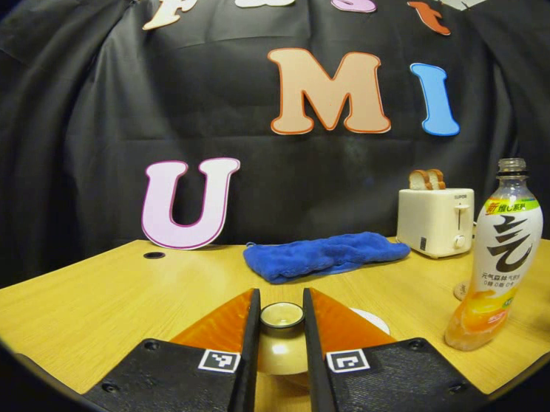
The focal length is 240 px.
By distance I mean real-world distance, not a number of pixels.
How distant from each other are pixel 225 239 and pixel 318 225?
10.50 inches

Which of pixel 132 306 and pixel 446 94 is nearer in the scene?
pixel 132 306

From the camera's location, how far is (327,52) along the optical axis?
0.574m

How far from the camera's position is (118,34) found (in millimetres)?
508

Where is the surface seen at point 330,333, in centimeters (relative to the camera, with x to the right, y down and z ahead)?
(2.5, 6.8, 9.3)

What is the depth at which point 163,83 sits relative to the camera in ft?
1.992

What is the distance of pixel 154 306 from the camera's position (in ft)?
0.890

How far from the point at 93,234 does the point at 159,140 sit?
0.393m

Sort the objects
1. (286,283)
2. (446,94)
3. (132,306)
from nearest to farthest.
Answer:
(132,306) < (286,283) < (446,94)

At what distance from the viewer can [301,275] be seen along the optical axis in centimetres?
42.2

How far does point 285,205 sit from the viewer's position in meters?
0.650

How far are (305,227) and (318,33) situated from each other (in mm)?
710

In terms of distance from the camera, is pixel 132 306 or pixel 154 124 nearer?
pixel 132 306

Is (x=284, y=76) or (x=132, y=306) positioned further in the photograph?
(x=284, y=76)

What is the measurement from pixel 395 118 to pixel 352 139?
16.5 cm

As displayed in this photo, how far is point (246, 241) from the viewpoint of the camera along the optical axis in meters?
0.667

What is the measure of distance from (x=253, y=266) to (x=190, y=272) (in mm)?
125

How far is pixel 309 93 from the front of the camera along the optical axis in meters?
0.593

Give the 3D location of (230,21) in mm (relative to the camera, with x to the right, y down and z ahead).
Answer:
(-165, -723, 570)

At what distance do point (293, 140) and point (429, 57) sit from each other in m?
0.639

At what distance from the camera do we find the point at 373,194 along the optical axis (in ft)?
2.066

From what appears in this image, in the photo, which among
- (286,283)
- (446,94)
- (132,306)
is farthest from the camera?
(446,94)

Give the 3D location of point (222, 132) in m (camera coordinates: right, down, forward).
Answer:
(-0.149, -0.233, 0.626)
